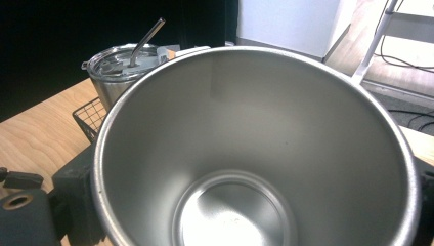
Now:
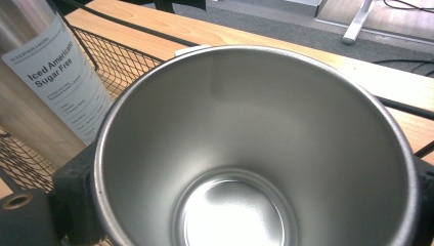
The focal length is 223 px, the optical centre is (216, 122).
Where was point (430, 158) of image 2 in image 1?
hidden
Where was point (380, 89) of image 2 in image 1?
hidden
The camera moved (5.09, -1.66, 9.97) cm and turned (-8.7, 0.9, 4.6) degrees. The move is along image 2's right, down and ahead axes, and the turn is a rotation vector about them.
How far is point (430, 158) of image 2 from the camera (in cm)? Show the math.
Same point in image 1: hidden, so can't triangulate
Depth by eye: about 21.2 cm
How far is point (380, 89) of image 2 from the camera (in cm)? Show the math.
Same point in image 1: hidden, so can't triangulate
Depth by eye: about 26.9 cm
